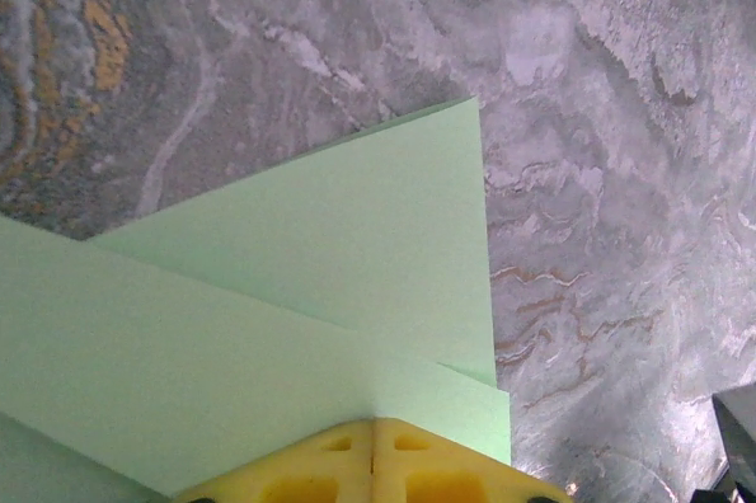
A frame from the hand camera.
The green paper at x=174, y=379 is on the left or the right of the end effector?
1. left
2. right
1
